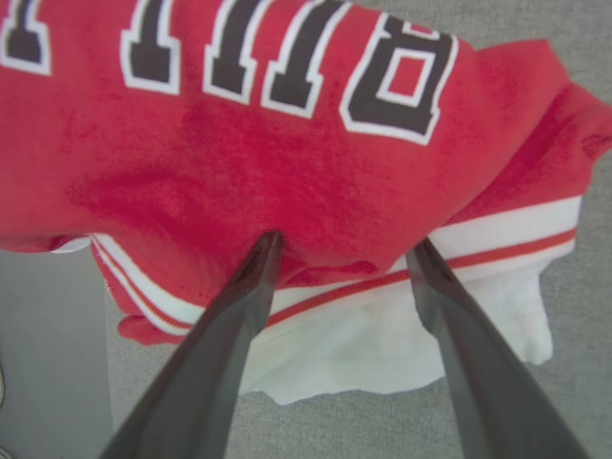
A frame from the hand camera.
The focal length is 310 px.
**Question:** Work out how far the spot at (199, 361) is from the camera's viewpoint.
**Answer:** ~6.5 cm

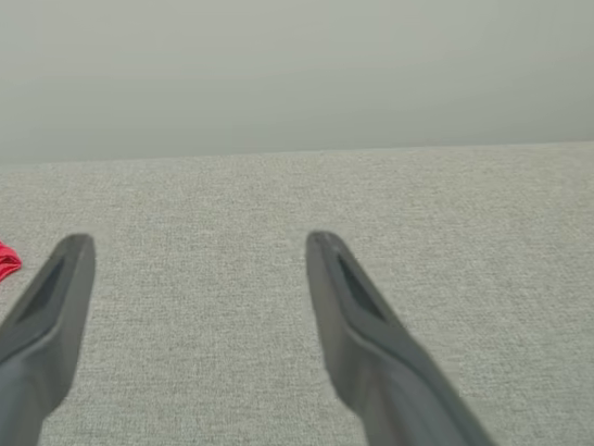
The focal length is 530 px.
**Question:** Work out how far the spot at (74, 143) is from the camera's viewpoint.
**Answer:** ~69.3 cm

